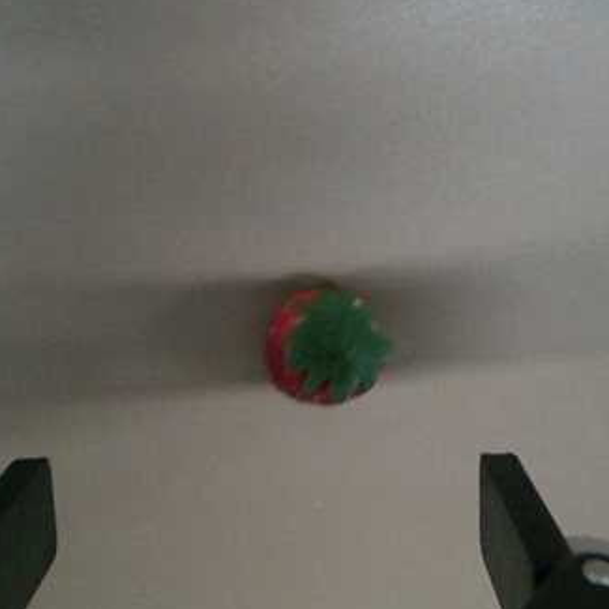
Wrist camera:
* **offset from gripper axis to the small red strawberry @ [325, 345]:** right 0.013 m and up 0.020 m
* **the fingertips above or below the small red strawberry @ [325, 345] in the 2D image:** below
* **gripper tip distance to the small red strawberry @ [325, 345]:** 0.035 m
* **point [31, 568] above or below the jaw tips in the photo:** below
